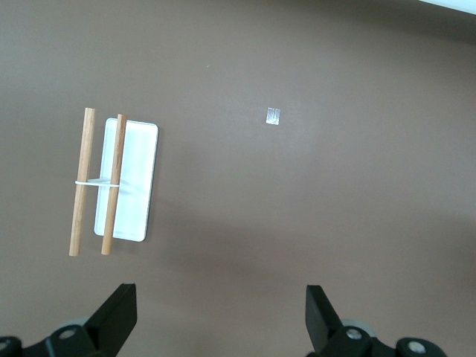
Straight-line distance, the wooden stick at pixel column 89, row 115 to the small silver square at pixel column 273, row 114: 32 centimeters.
